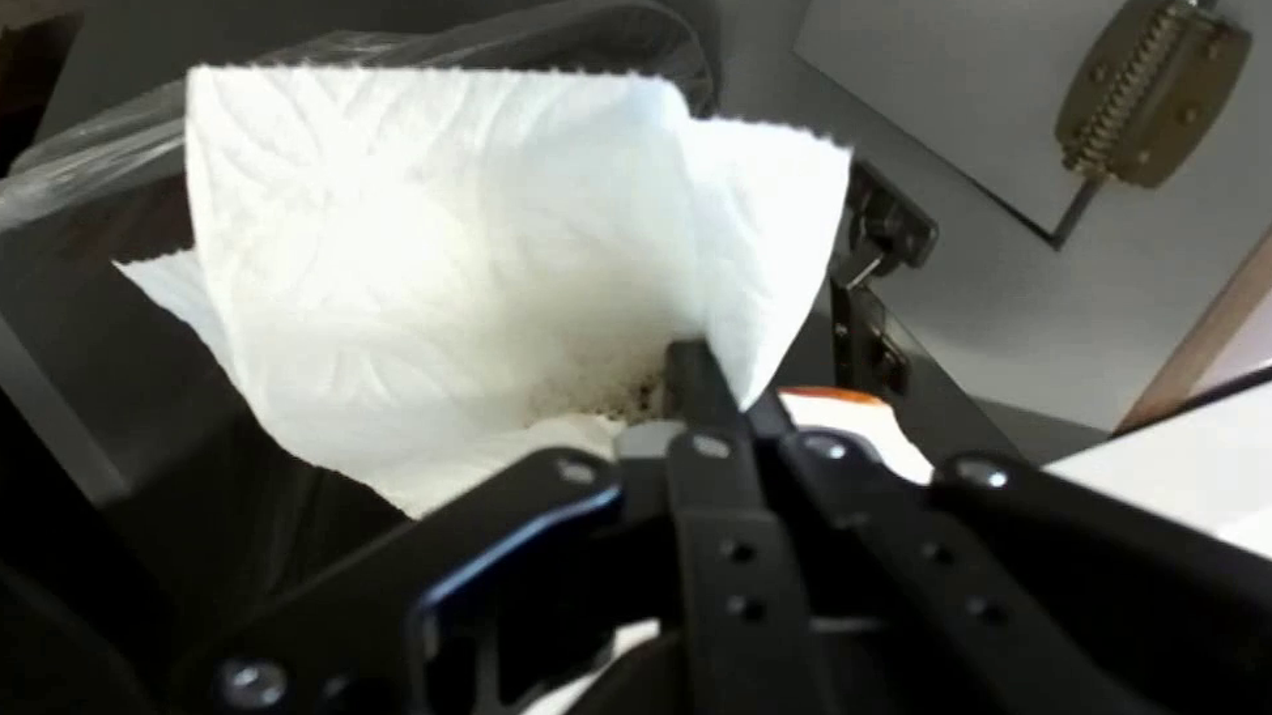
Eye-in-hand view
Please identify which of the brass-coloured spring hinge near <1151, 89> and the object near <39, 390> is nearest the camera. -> The brass-coloured spring hinge
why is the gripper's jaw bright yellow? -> it isn't, it's black
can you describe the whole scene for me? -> a black mechanical gripper comes in from the bottom and pinches a white, embossed paper towel with dark specks near the jaws. behind it are dark surfaces and some clear, shiny plastic. over on the right there's a grey panel with metal hardware, including a brass-coloured piece with a spring.
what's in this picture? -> a black robot gripper is holding a folded white paper towel with some dark specks on it, above a dark surface.
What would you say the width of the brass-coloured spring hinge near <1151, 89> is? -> 42 mm
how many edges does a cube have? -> a cube has 12 edges.
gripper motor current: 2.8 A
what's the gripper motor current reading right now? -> 2.8 A
